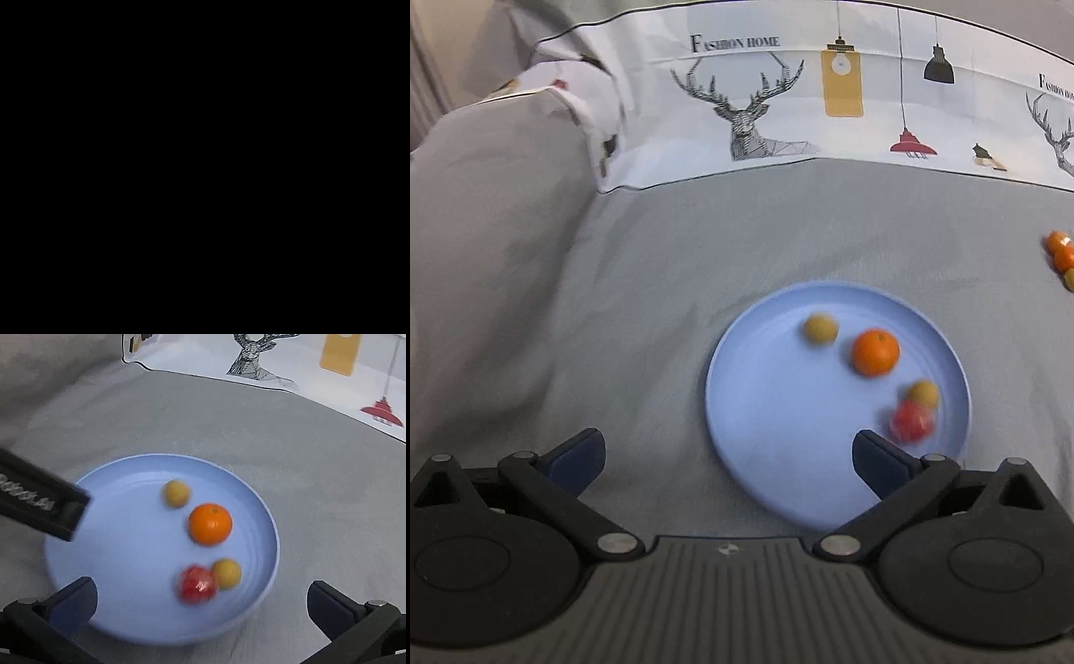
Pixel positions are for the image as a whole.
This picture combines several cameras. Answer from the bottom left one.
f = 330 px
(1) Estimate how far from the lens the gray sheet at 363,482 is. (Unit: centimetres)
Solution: 38.5 centimetres
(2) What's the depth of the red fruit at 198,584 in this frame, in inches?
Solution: 9.8 inches
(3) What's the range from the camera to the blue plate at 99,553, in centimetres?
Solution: 28.1 centimetres
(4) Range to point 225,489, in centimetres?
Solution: 33.5 centimetres
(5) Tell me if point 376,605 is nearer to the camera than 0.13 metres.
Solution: yes
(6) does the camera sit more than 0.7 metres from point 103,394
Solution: no
